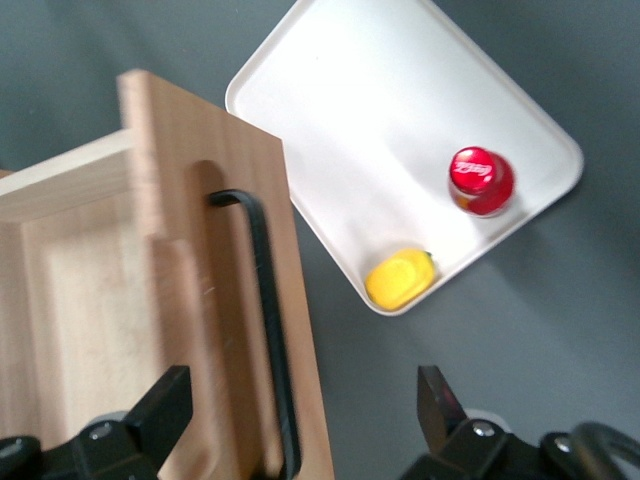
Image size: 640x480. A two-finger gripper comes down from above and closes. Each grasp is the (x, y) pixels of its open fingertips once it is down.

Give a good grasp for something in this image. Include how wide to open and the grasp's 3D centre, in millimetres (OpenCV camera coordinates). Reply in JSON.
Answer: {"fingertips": [[379, 255], [420, 308]], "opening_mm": 78, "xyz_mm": [89, 48, 455]}

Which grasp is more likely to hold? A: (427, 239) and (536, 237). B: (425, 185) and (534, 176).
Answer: B

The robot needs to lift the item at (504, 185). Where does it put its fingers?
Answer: [[437, 182], [518, 183]]

